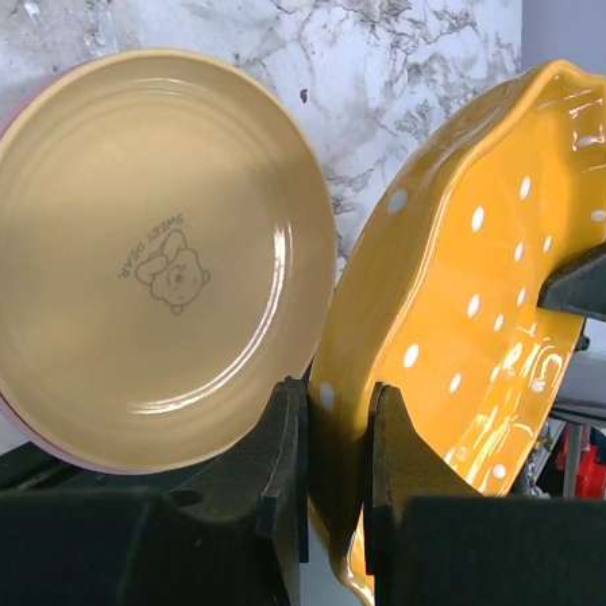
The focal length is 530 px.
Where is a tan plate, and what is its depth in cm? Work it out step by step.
Position in the image: (150, 249)
Endpoints: (80, 463), (214, 61)
Span in the image = sqrt((214 - 80)^2 + (463 - 61)^2) = 424 px
True span: about 18.9 cm
Depth = focal length * true span / span in the image = 530 * 18.9 / 424 = 23.6 cm
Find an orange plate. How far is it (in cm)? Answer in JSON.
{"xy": [435, 317], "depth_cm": 18.1}
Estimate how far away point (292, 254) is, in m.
0.333
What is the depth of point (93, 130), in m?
0.224
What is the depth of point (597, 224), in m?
0.244
